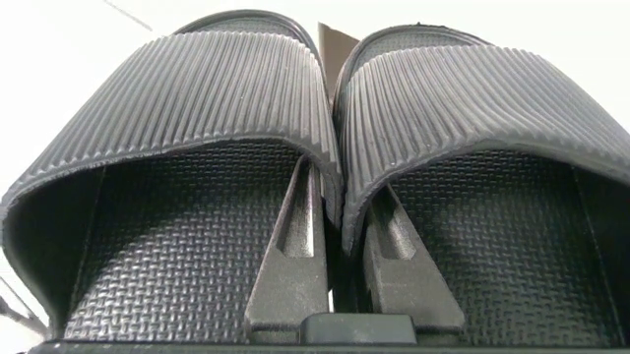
Report the depth value at point <159, 203>. Round it.
Answer:
15 cm.
Report the depth value at point <246, 207>. Round it.
Answer:
15 cm.
Report the depth value at point <135, 209>. Round it.
Answer:
14 cm.
Distance of point <135, 209> relative to point <246, 207>? Round it.
Answer:
5 cm.
